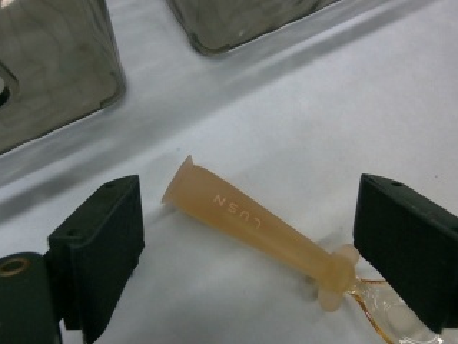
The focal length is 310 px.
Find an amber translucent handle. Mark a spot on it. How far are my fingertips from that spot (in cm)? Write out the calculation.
Where the fingertips would meet: pixel (251, 192), depth ≈ 11.4 cm
Amber translucent handle: pixel (202, 195), depth ≈ 11.2 cm
Forward = object depth - fingertip depth = 11.2 - 11.4 = -0.2 cm
Right of the fingertips ≈ -1.8 cm
Down from the fingertips ≈ 0.1 cm
Total distance = sqrt(forward^2 + right^2 + down^2) = sqrt((-0.2)^2 + (-1.8)^2 + 0.1^2) = 1.8 cm
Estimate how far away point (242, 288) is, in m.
0.12
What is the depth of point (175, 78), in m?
0.14
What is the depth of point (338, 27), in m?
0.16
